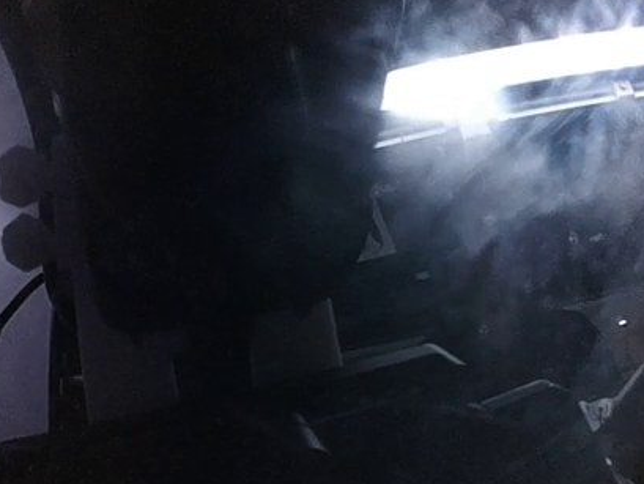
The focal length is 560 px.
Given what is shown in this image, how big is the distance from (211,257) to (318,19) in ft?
0.069

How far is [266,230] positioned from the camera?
4.5 centimetres

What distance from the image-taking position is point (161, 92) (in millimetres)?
41

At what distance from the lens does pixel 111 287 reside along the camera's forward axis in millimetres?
46

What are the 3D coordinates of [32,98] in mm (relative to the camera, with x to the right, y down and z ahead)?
(-24, -12, 41)

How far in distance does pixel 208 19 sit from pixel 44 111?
0.015 m

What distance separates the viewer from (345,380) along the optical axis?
50mm

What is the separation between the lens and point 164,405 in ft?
0.164

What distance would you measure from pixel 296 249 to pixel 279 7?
2.0cm

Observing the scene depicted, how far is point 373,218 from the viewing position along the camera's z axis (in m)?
0.046

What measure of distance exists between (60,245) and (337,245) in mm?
24

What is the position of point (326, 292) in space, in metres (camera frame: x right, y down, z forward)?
(0.000, 0.004, 0.048)

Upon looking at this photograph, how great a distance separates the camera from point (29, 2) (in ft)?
0.126

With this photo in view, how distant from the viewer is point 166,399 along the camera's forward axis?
0.163 feet

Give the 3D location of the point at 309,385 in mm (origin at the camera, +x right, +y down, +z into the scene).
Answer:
(-1, 13, 50)

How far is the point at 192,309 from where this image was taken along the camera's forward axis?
47 millimetres

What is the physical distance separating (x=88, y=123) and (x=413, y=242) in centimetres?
2.9

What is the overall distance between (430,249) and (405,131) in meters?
0.010
